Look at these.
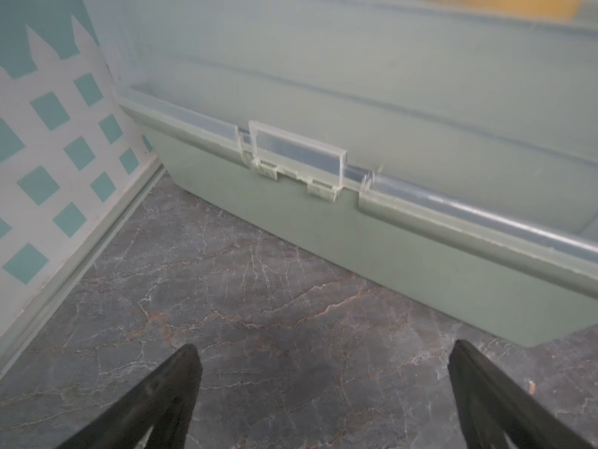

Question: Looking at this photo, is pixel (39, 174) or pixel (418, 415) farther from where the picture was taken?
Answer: pixel (39, 174)

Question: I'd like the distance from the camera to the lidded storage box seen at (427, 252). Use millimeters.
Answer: 161 mm

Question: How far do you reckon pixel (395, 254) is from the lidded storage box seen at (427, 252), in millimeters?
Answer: 24 mm

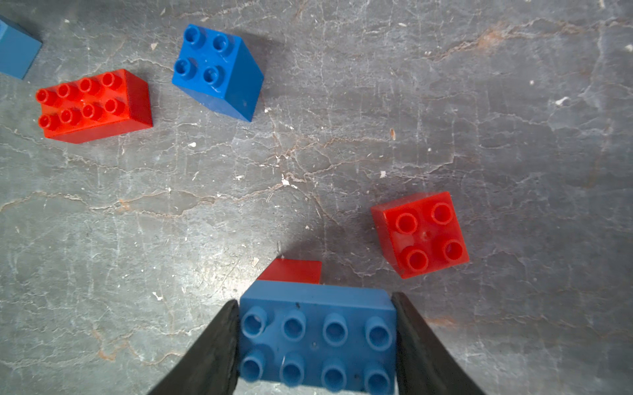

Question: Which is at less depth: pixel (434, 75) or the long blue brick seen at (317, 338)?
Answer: the long blue brick seen at (317, 338)

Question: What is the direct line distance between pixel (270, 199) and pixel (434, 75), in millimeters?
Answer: 133 mm

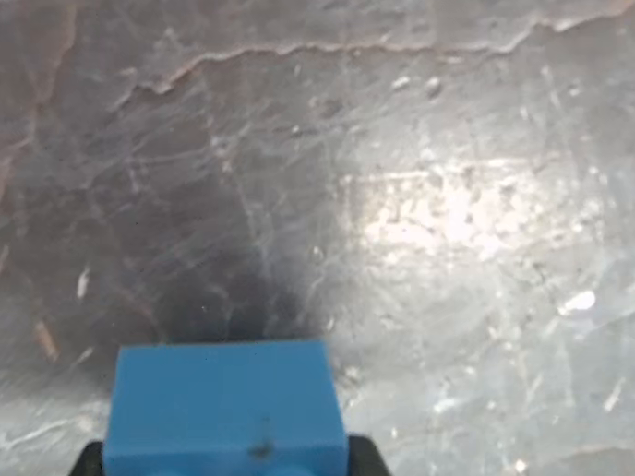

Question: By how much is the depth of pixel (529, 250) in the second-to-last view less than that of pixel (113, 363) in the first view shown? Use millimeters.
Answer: 68 mm

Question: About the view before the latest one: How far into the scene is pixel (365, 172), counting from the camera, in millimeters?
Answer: 147 mm

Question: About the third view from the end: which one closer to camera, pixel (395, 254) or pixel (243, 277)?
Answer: pixel (395, 254)

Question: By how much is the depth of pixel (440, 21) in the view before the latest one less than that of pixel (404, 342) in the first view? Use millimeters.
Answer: 53 mm

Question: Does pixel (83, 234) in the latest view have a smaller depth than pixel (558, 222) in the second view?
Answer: yep

